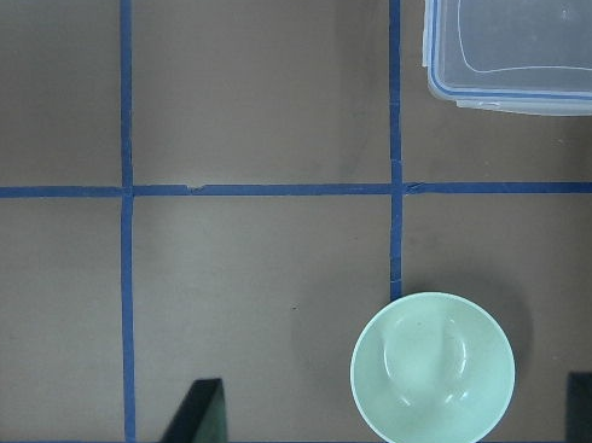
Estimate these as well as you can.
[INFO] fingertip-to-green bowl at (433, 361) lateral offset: Right by 6 centimeters
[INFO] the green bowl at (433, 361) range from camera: 50 centimeters
